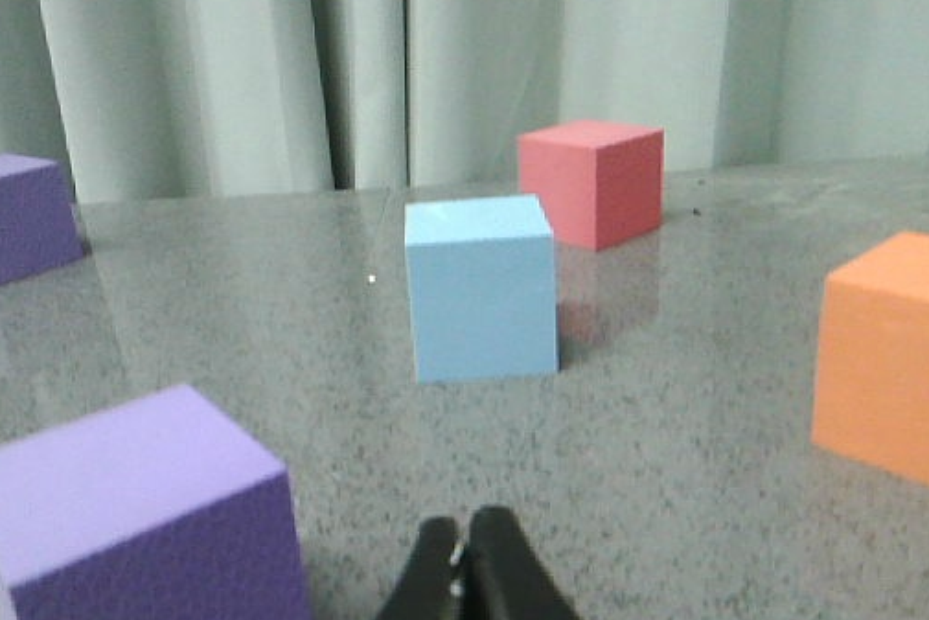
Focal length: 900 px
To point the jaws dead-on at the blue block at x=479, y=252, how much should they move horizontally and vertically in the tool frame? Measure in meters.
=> It's 0.003 m to the right and 0.026 m down in the gripper's frame.
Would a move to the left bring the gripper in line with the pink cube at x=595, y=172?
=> no
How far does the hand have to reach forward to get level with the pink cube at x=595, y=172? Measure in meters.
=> 0.407 m more.
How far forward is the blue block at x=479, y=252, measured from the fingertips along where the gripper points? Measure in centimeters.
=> I'd say 25.2 cm.
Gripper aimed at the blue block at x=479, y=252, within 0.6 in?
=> no
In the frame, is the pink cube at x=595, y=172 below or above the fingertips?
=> In the frame, the pink cube at x=595, y=172 is above the fingertips.
